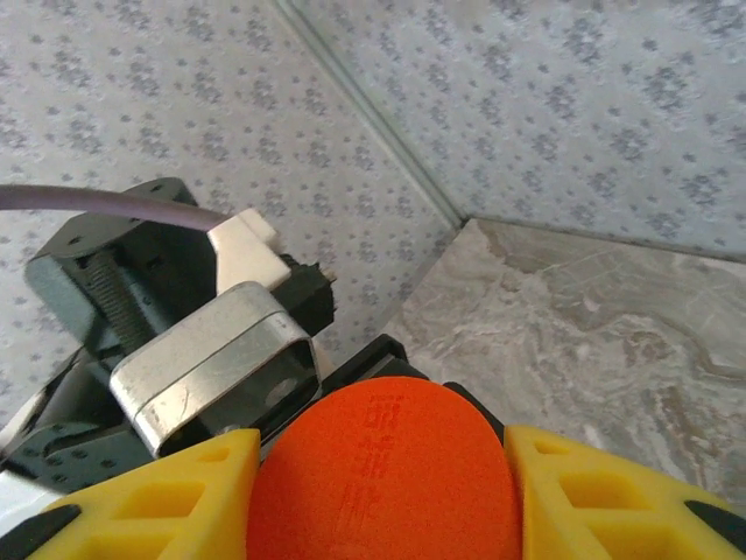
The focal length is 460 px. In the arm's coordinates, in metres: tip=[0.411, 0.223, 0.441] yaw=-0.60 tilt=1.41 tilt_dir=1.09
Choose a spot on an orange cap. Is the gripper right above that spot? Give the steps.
Orange cap: at (392, 469)
Spot straight below the gripper: (379, 453)
Offset right in the image ≈ 0.006 m
Offset up in the image ≈ -0.008 m
Image right, in the arm's axes = (cos(yaw), sin(yaw)) = (cos(-0.60), sin(-0.60)) = (0.825, -0.565)
Image up, in the arm's axes = (-sin(yaw), cos(yaw)) = (0.565, 0.825)
Move = offset right × image right + offset up × image up = 0.006 × (0.825, -0.565) + (-0.008) × (0.565, 0.825) = (0.000, -0.010) m
Target = tip + move = (0.411, 0.223) + (0.000, -0.010) = (0.411, 0.213) m
Distance to move = √(0.000² + (-0.010)²) = 0.010 m
Lined up (within 0.02 m)? 0.010 < 0.02, so yes
